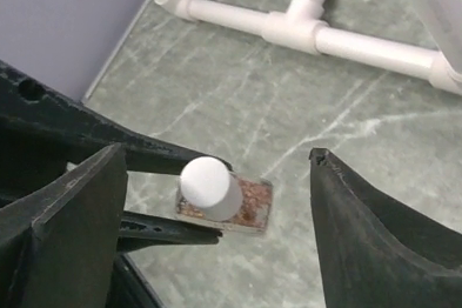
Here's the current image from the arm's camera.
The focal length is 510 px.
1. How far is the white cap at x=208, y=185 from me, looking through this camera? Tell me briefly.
The z-distance from the camera to the white cap at x=208, y=185 is 15.3 cm.
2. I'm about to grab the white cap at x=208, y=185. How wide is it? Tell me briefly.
The white cap at x=208, y=185 is roughly 1.4 cm across.
